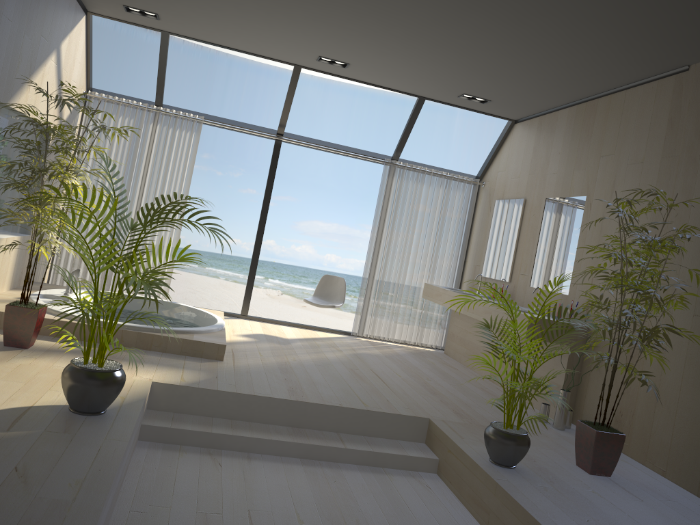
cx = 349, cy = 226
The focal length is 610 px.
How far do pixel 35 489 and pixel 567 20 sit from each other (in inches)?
151

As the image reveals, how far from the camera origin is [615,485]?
3.44m

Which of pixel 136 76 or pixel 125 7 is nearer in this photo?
pixel 125 7

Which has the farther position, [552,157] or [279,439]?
[552,157]

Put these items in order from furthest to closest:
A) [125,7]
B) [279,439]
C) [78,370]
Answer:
1. [125,7]
2. [279,439]
3. [78,370]

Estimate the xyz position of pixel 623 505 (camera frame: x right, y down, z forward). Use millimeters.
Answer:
(1421, 1450, 3141)

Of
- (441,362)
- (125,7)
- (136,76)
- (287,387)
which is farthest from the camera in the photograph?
(136,76)

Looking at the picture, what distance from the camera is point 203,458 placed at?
11.0ft

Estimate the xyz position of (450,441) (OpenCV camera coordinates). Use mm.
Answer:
(621, 1328, 3726)

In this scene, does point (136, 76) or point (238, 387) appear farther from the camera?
point (136, 76)

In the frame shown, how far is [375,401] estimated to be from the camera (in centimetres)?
428

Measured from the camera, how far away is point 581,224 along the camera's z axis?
5.17 meters

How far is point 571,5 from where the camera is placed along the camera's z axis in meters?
3.71

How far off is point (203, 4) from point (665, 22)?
3.42 m

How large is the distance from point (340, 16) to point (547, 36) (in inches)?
60.4

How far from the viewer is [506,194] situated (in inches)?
261

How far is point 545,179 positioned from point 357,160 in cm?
1163

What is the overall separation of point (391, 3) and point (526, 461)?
3.10 metres

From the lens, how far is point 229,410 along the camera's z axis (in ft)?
12.5

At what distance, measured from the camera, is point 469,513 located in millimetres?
3327

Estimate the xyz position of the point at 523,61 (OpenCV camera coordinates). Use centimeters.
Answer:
(138, -132, 483)

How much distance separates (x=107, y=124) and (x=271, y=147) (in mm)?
10730

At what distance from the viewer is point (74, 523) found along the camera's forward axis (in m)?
1.97
